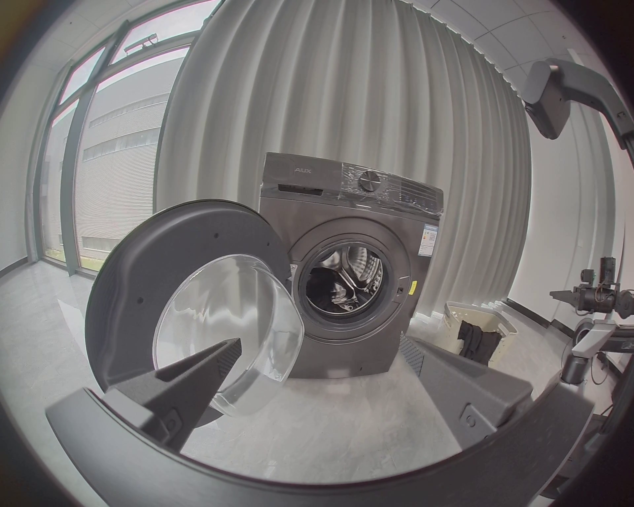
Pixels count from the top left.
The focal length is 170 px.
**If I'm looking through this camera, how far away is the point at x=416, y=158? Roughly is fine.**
34 inches

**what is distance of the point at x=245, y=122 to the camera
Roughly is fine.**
26 inches

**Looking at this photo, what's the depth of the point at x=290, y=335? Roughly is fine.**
14 inches

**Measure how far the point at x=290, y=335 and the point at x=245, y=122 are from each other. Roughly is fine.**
36 inches

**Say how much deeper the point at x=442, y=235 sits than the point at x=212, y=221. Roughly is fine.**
34 inches

